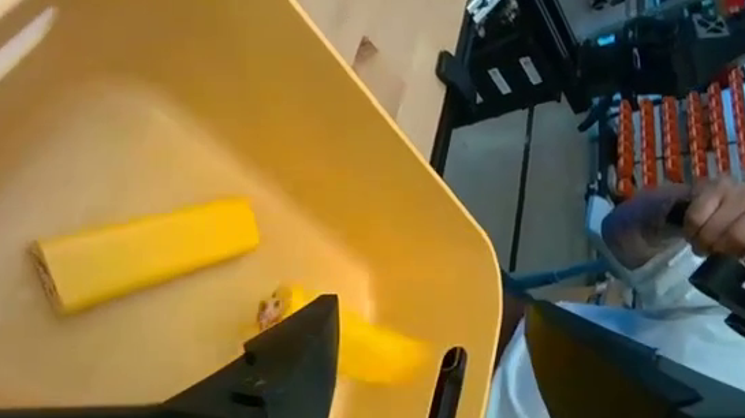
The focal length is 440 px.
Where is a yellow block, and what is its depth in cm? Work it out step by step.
Location: (107, 261)
Edge pixels: (140, 219), (155, 284)
Span in the image = √((155 − 140)² + (284 − 219)²) = 67 px
True span ≈ 2.4 cm
Distance from the camera = focal length × true span ÷ span in the image = 440 × 2.4 ÷ 67 = 15.8 cm
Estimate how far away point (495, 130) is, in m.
2.29
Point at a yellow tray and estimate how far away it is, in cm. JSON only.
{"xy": [149, 104], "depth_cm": 17.6}
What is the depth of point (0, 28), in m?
0.08
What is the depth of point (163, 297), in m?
0.17
